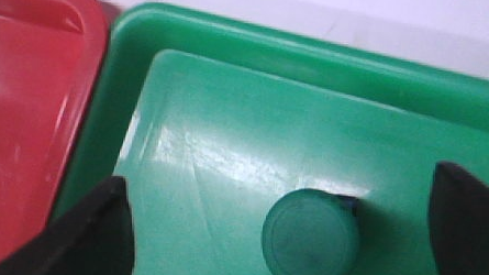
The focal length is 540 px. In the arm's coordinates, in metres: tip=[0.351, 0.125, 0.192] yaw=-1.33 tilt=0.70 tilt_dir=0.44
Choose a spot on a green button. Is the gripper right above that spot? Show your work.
Green button: pixel (311, 232)
Going straight down, the gripper lands at: (331, 226)
Gap right in the picture ≈ -0.008 m
Gap up in the picture ≈ -0.001 m
Picture right, in the arm's axes = (cos(yaw), sin(yaw)) = (cos(-1.33), sin(-1.33)) = (0.238, -0.971)
Picture up, in the arm's axes = (-sin(yaw), cos(yaw)) = (0.971, 0.238)
Move = gap right × picture right + gap up × picture up = -0.008 × (0.238, -0.971) + (-0.001) × (0.971, 0.238) = (-0.003, 0.008) m
Target = tip + move = (0.351, 0.125) + (-0.003, 0.008) = (0.348, 0.133) m
Distance to move = √((-0.003)² + 0.008²) = 0.009 m
Lined up (within 0.02 m)? 0.009 < 0.02, so yes
